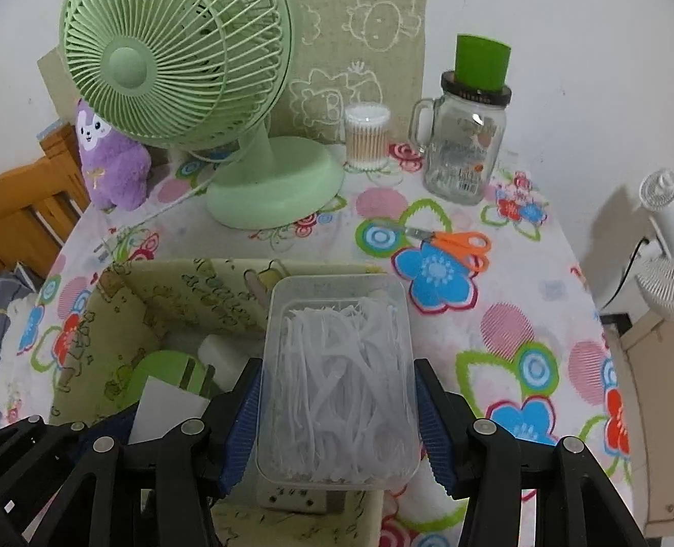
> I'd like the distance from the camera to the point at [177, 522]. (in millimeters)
Somewhere near 42 mm.
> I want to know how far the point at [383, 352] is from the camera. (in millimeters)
Its depth is about 122 mm.
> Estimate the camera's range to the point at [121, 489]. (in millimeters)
Maybe 50 mm.
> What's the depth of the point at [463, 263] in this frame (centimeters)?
28.9 cm or so.
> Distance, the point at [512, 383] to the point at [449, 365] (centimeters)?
Looks like 5.8 cm.
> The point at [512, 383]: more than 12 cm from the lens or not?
yes
